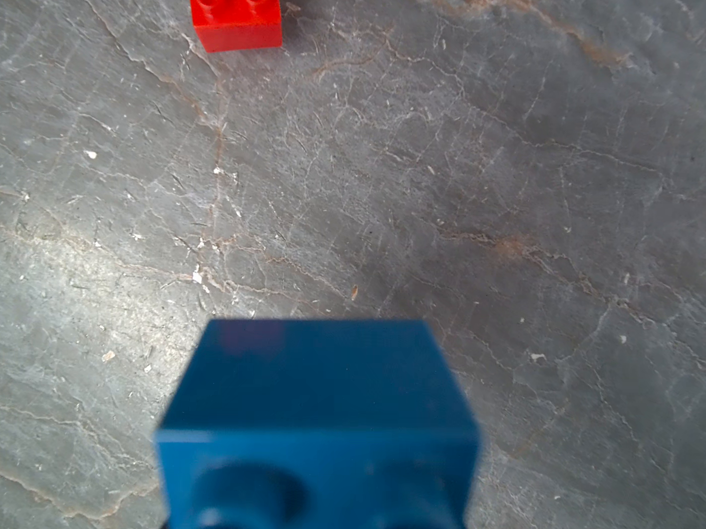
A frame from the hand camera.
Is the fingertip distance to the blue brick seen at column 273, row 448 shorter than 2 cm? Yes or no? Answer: no
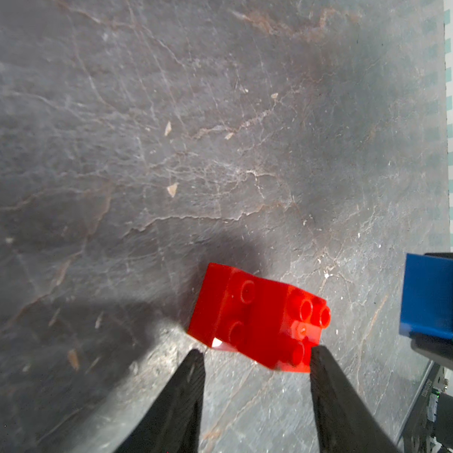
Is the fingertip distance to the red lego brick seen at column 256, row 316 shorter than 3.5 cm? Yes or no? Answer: yes
